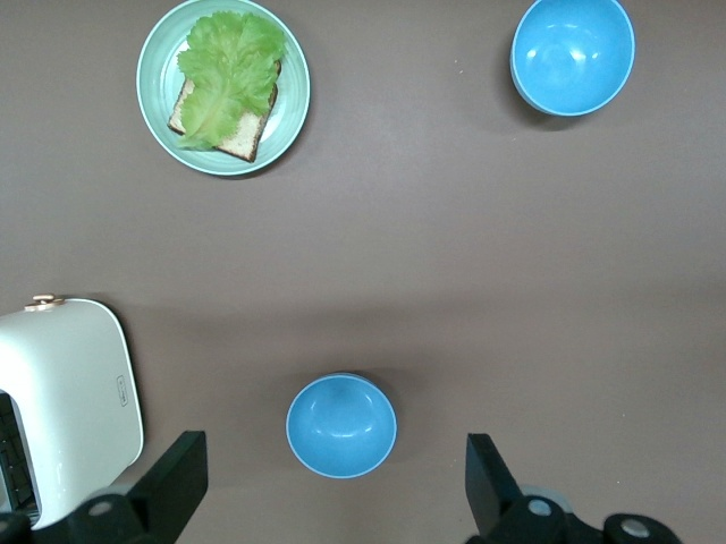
What depth would a depth sensor at the camera report for the blue bowl at (339,426)?
Answer:
Around 22.7 inches
please estimate depth for the point at (14,214)
Answer:
Around 21.6 inches
Find the distance between the point at (34,304) and the camera.
Answer:
Around 20.8 inches
